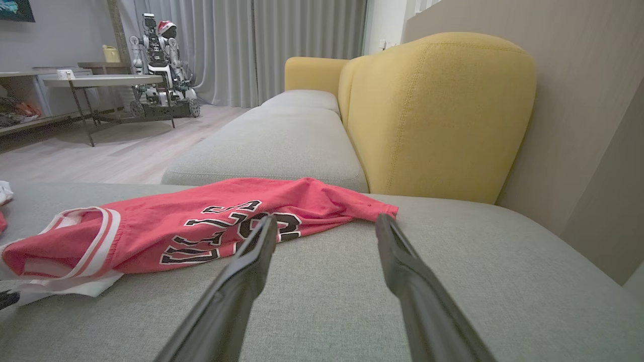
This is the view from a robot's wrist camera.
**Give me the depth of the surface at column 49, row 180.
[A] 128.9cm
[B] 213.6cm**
A

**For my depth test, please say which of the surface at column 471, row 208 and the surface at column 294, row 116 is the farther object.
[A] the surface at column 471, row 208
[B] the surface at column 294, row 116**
B

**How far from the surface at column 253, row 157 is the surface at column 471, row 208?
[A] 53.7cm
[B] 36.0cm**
A

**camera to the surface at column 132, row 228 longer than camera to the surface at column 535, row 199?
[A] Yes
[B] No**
B

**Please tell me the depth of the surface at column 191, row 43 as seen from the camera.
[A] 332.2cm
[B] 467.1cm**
A

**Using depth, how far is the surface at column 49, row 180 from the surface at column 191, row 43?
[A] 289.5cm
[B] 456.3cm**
A

